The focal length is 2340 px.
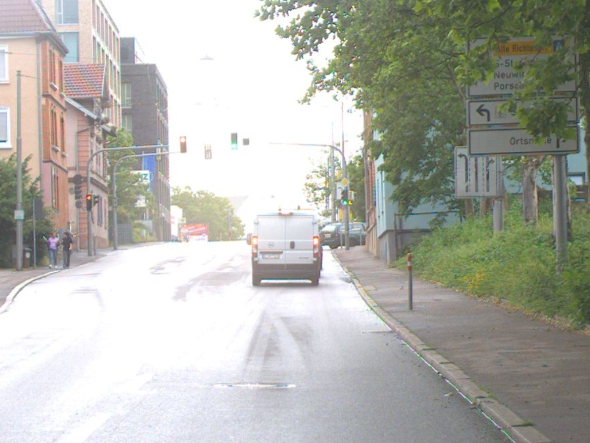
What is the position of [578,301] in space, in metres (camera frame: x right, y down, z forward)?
(4.52, 1.25, 37.18)

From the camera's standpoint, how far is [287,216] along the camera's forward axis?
2751 inches

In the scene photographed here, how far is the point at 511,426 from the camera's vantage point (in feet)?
61.4

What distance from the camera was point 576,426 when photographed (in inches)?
692

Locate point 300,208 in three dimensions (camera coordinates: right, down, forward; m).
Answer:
(0.17, -0.37, 69.92)

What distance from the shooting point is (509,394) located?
21.2 meters

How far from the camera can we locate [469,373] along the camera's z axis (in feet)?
81.0

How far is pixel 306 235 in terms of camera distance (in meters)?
69.9

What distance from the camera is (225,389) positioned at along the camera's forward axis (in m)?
22.8

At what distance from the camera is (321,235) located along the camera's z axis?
2752 inches

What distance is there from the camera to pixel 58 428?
59.9 ft
